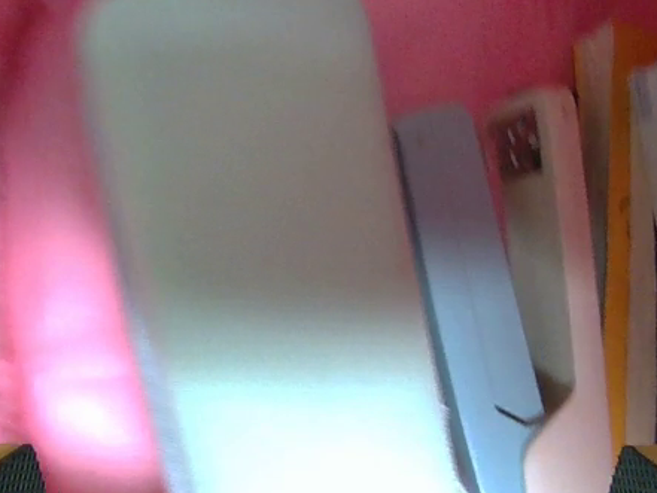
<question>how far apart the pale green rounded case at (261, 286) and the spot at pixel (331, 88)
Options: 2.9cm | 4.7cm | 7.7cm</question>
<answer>4.7cm</answer>
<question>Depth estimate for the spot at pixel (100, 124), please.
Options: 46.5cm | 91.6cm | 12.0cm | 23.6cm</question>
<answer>12.0cm</answer>
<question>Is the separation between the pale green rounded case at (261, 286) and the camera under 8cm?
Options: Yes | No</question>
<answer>No</answer>
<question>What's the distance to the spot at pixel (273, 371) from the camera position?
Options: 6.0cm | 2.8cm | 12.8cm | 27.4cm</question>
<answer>12.8cm</answer>
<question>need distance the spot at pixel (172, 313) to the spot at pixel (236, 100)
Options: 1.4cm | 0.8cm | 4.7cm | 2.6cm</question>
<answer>4.7cm</answer>
